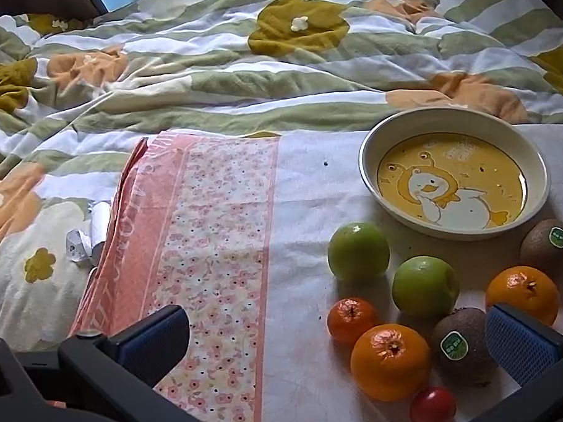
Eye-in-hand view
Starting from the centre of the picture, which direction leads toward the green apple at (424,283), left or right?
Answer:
right
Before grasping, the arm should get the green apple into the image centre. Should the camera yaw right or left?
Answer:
right
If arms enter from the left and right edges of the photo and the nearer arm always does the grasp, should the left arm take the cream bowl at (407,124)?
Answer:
no
